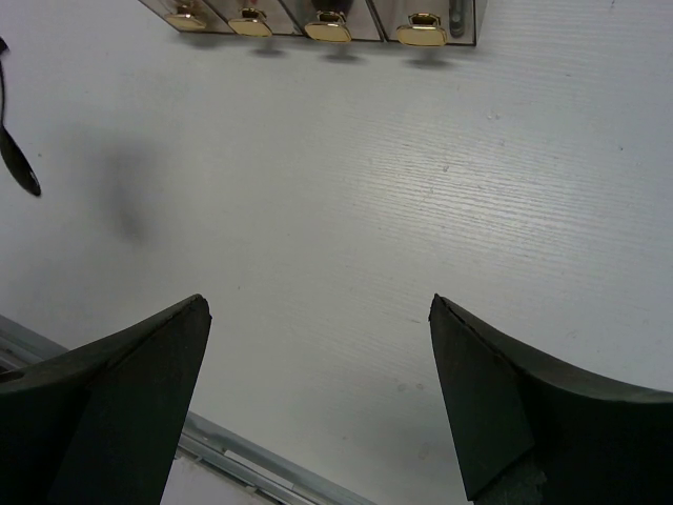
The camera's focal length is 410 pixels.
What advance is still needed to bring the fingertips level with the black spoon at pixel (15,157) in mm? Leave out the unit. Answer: 179
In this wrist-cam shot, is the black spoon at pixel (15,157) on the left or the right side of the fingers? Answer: left
